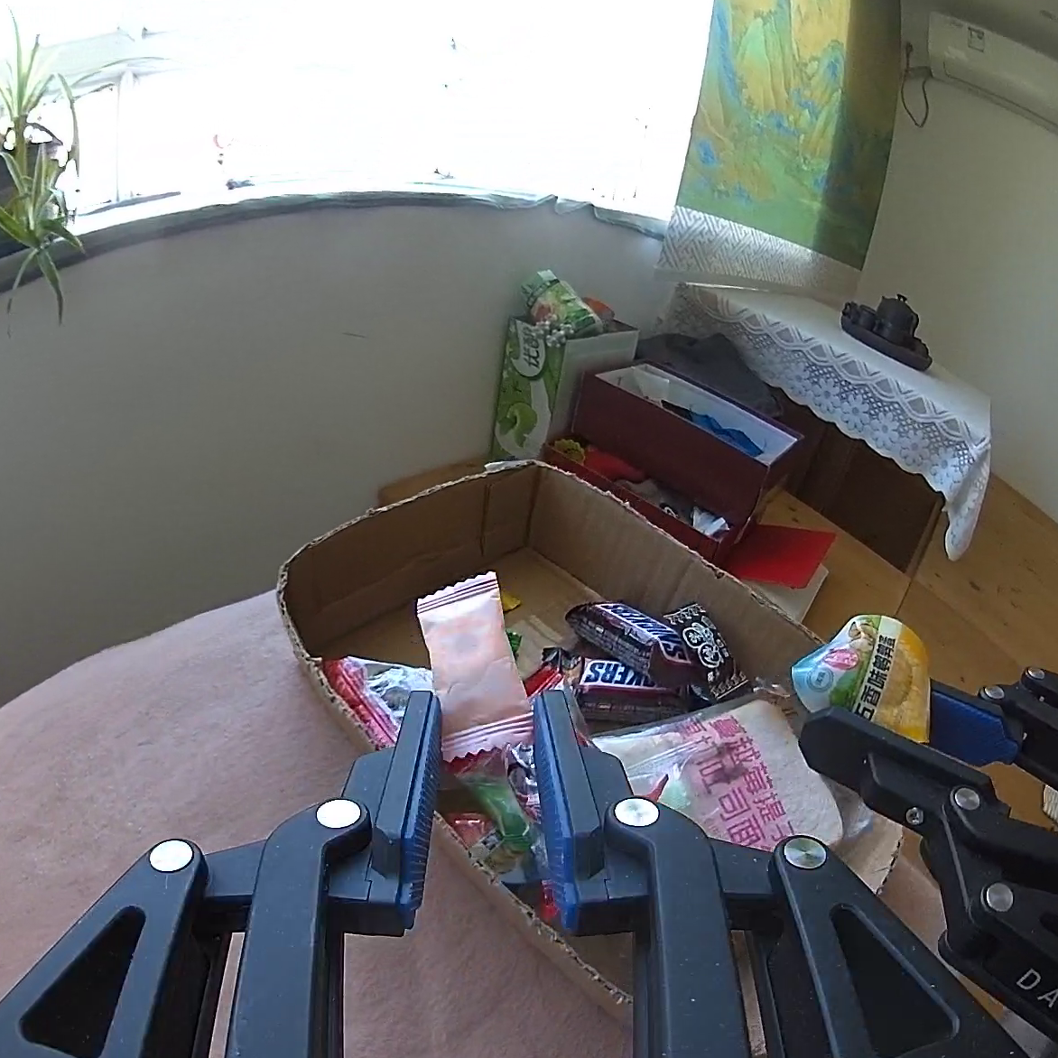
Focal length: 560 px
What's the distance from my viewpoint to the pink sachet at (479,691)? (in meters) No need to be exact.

around 0.13 meters

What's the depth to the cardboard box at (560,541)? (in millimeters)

around 327 millimeters

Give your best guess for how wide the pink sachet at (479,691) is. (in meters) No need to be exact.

around 0.02 meters

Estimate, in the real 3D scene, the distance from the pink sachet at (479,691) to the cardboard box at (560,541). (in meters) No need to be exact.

around 0.21 meters

